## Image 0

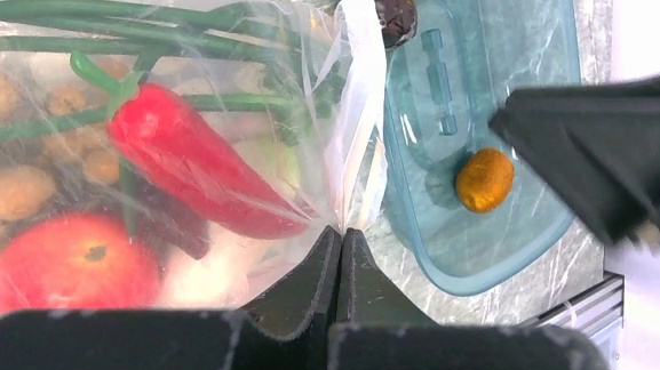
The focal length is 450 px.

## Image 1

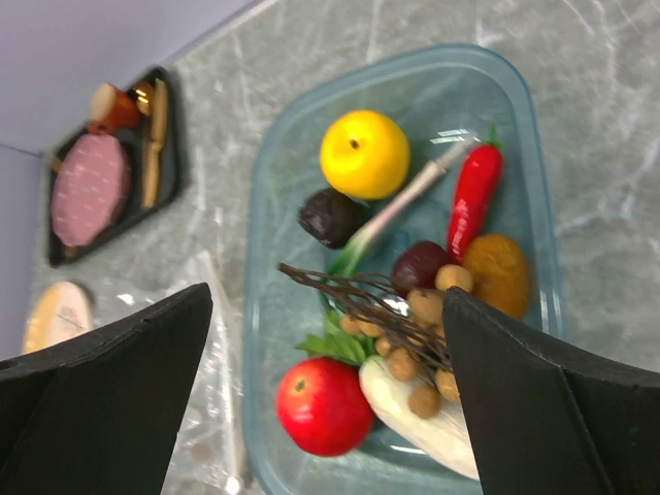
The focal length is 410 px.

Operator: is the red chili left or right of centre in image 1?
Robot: right
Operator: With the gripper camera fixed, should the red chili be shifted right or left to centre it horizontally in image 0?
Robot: right
